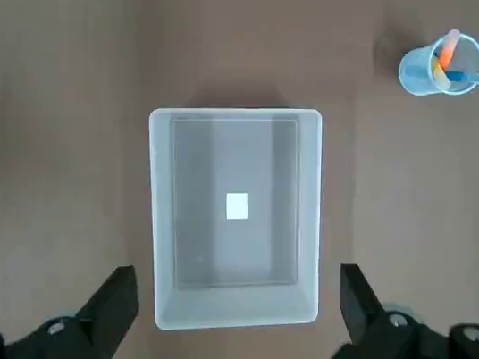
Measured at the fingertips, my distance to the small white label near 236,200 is forty-four centimetres.
